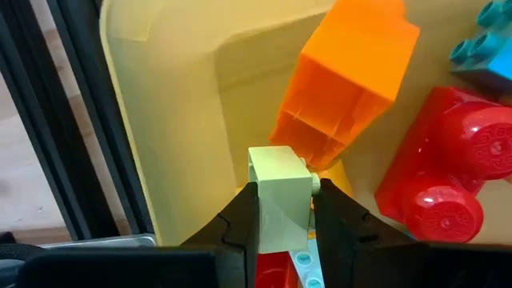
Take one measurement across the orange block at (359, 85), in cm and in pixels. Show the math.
True size ~ 3.3 cm
Endpoints: (297, 62), (394, 98)
Apparent size = sqrt((394 - 297)**2 + (98 - 62)**2) = 103 px
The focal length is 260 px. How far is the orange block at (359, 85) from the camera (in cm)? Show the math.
Distance = focal length * true size / apparent size = 260 * 3.3 / 103 = 8.3 cm
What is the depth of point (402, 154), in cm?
12.6
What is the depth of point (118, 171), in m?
0.18
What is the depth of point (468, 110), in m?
0.10
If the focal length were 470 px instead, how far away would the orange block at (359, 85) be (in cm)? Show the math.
Distance = focal length * true size / apparent size = 470 * 3.3 / 103 = 15.1 cm
